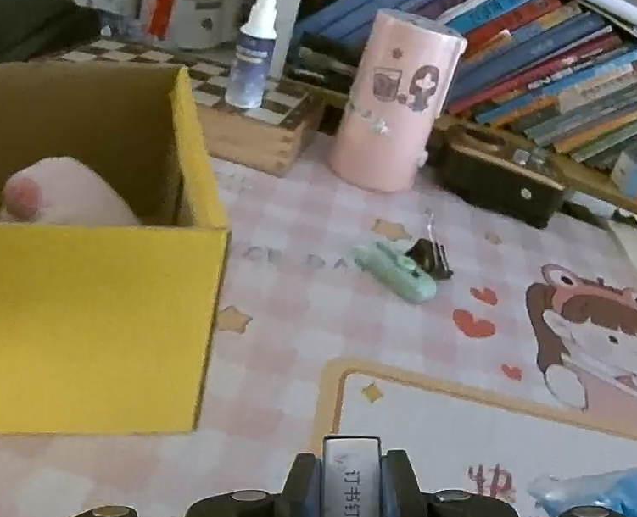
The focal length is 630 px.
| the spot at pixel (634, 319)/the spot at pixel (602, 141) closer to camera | the spot at pixel (634, 319) |
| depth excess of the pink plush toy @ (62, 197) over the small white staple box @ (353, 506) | 20.2 cm |
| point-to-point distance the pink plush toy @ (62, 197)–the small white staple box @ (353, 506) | 26.2 cm |
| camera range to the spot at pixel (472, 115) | 75.2 cm |
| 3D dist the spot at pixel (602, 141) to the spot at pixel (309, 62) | 37.5 cm |
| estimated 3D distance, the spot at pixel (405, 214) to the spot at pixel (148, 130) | 25.5 cm |
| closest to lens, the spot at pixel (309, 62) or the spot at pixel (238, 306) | the spot at pixel (238, 306) |
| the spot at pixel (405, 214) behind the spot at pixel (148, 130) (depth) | 15.8 cm |
